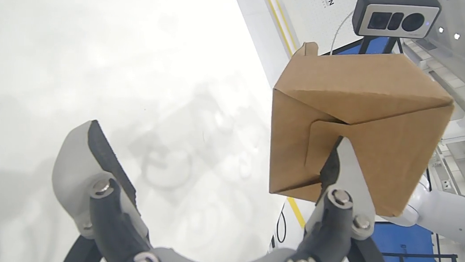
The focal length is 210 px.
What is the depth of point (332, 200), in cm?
8.1
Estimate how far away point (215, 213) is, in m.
0.354
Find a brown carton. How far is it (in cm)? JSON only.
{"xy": [377, 100], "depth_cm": 10.1}
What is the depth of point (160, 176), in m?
0.282
